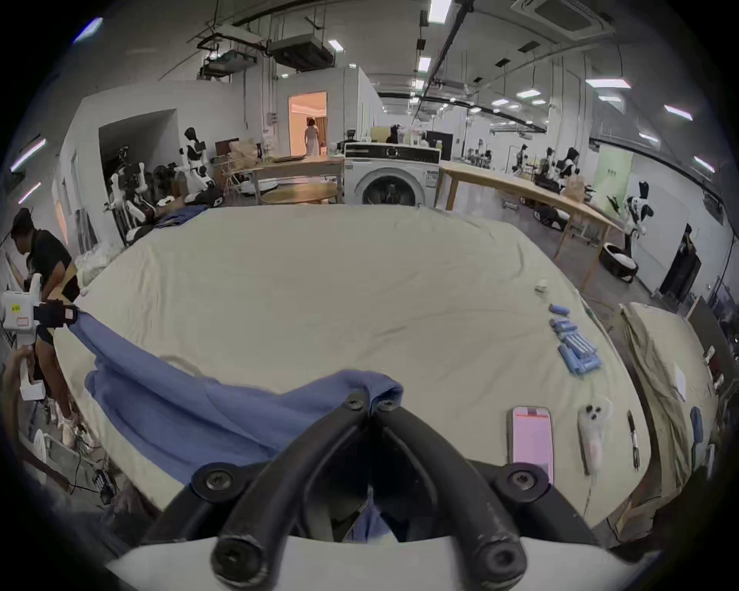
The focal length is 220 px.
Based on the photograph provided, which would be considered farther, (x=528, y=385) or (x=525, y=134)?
(x=525, y=134)

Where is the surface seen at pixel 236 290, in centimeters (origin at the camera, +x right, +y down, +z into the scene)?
(-30.3, -1.2, 44.1)

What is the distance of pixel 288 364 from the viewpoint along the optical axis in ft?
1.02

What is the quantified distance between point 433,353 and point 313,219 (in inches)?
26.22

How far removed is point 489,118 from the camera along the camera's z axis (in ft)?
15.71

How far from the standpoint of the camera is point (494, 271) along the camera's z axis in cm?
53.3

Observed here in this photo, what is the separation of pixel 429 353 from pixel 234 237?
0.73 meters

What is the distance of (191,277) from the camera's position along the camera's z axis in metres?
0.47

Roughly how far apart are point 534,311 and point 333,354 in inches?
17.82

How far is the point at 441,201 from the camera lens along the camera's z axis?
1.34m

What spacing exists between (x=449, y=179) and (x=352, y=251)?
108.6 centimetres

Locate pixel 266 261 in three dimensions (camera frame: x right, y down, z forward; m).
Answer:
(-0.273, -0.091, 0.537)

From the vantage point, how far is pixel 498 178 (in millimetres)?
1154

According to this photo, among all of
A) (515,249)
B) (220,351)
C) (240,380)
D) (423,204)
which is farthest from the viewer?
(423,204)

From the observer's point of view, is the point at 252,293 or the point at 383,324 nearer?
the point at 383,324

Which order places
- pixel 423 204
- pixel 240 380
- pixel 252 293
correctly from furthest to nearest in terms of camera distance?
pixel 423 204 → pixel 252 293 → pixel 240 380

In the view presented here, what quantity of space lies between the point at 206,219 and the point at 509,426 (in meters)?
1.32

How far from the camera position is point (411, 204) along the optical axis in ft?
4.44

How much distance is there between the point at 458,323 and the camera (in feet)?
1.27

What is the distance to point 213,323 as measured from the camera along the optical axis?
1.182 feet

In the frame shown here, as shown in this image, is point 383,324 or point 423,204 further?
point 423,204

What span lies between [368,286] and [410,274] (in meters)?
0.11

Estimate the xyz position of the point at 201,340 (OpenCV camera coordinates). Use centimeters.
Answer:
(-31.4, 8.4, 32.5)
